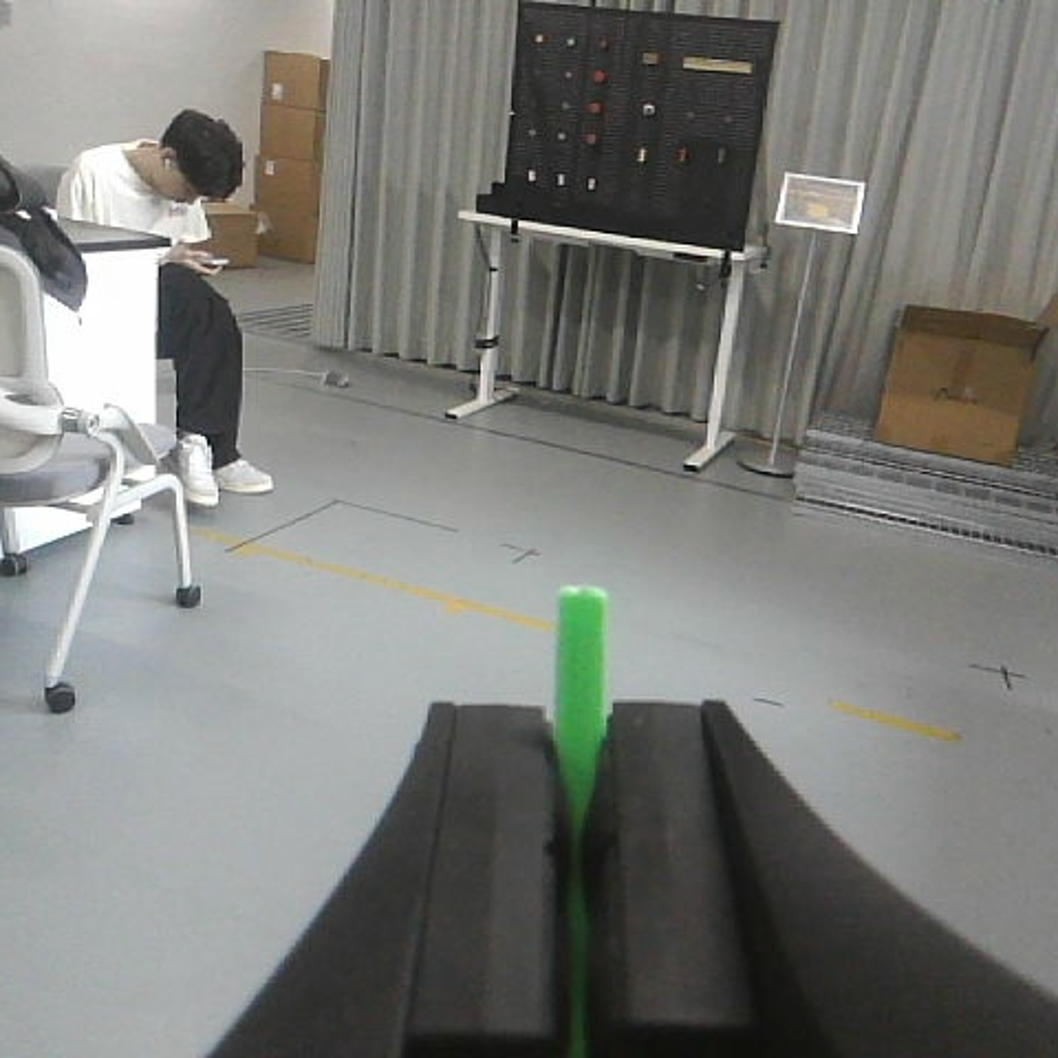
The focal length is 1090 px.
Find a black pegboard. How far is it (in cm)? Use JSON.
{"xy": [633, 104], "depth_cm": 401.7}
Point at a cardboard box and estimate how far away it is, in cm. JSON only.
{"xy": [957, 391], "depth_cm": 397.7}
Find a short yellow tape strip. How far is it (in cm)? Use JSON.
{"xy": [854, 710], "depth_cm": 243.7}
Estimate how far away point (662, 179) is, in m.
4.027
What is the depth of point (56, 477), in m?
2.033
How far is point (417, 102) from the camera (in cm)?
504.7
